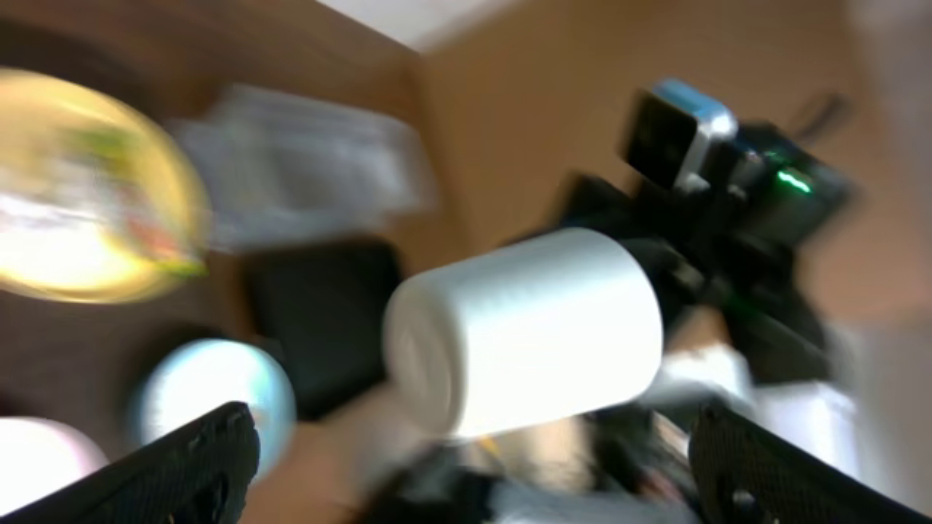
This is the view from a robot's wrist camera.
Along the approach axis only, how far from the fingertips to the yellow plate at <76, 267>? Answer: ~259 millimetres
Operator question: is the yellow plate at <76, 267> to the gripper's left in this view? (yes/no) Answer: Yes
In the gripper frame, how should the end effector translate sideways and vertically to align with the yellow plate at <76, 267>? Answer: Left by 310 millimetres, down by 94 millimetres
